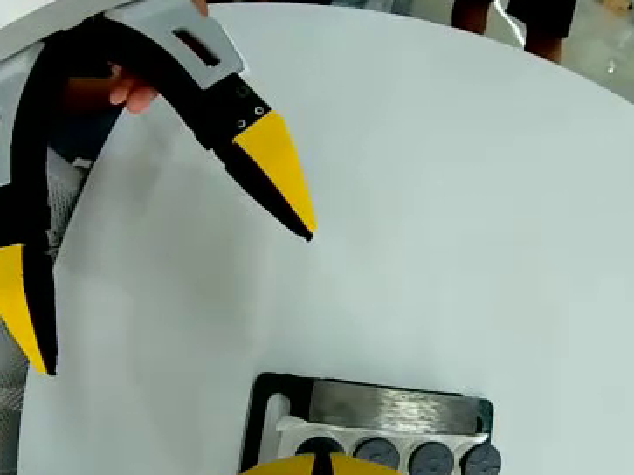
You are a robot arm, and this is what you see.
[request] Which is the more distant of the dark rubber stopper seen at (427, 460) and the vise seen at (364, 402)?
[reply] vise
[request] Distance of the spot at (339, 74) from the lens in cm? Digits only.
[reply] 30.0
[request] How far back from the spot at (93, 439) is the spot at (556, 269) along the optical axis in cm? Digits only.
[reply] 6.6
